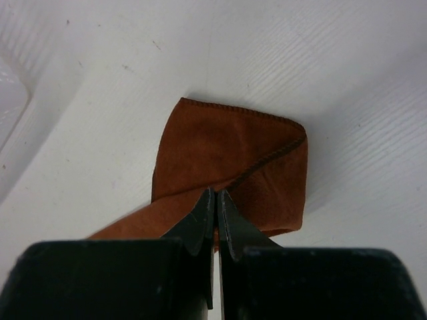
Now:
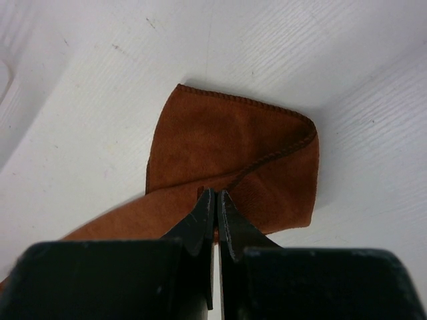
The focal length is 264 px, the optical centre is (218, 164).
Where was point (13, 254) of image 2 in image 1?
hidden
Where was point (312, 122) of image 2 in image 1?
[303, 127]
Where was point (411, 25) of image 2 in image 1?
[385, 39]
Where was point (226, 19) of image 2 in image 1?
[223, 39]
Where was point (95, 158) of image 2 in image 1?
[104, 169]
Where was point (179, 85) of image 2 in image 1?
[182, 98]
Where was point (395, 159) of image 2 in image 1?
[382, 159]
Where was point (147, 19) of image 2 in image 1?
[153, 41]
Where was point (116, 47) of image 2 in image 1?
[125, 67]
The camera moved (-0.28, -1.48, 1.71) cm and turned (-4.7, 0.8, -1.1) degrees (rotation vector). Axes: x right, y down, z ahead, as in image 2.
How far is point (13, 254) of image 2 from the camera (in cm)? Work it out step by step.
Same point in image 1: hidden, so can't triangulate
Depth by eye ≈ 44.8 cm
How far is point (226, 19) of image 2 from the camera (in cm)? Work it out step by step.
Same point in image 1: (223, 39)
Lens distortion: small
With the camera's turn undone = (223, 39) rotated by (4.7, -0.8, 1.1) degrees = (222, 11)
Disparity in y = 11 - 19 = -8 px, too small to triangulate
Depth by eye ≈ 19.9 cm
